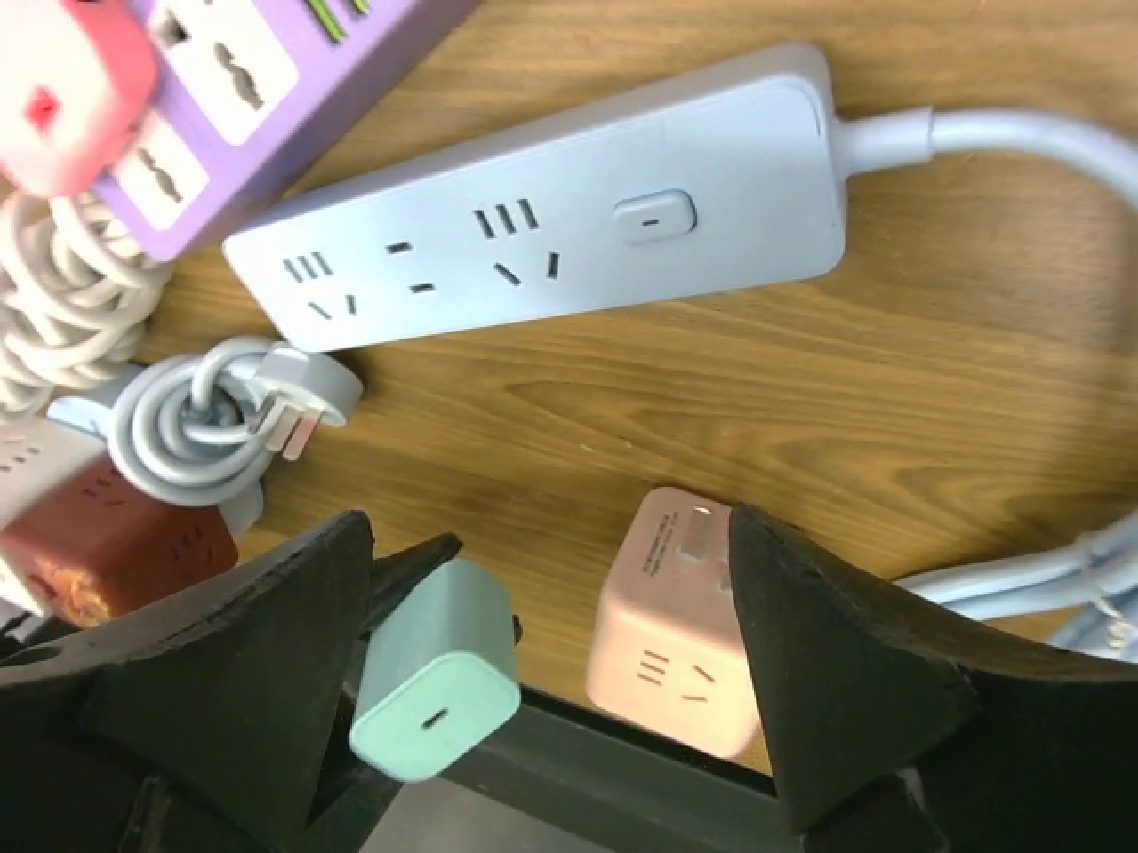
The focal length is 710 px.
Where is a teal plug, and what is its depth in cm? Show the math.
Pixel: (440, 688)
Endpoints: (359, 757), (510, 606)
Apparent size = √((510 - 359)² + (757 - 606)²) = 214 px
Actual size ≈ 5.4 cm
Depth = focal length · actual size / apparent size = 710 · 5.4 / 214 = 17.9 cm
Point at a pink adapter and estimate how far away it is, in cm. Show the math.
Pixel: (669, 670)
Endpoints: (644, 501), (678, 740)
Apparent size = √((678 - 644)² + (740 - 501)²) = 241 px
Actual size ≈ 7.6 cm
Depth = focal length · actual size / apparent size = 710 · 7.6 / 241 = 22.4 cm
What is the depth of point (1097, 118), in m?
0.14
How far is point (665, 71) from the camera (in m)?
0.16
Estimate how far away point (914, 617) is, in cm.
8.5
